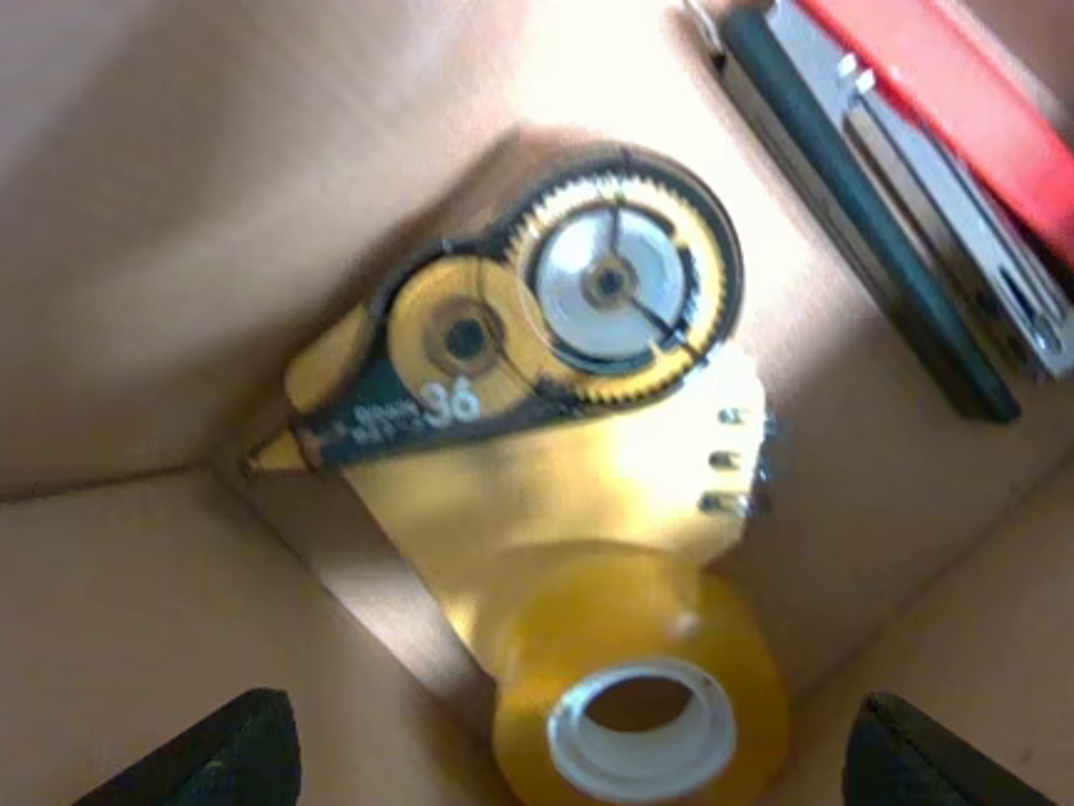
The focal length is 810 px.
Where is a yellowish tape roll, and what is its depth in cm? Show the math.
Position in the image: (640, 722)
Endpoints: (500, 692), (784, 692)
Apparent span = 784 - 500 = 284 px
Real span ≈ 5.1 cm
Depth = focal length · real span / apparent span = 810 · 5.1 / 284 = 14.5 cm
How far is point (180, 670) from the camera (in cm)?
12.4
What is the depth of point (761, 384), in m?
0.164
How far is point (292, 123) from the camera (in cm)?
10.9
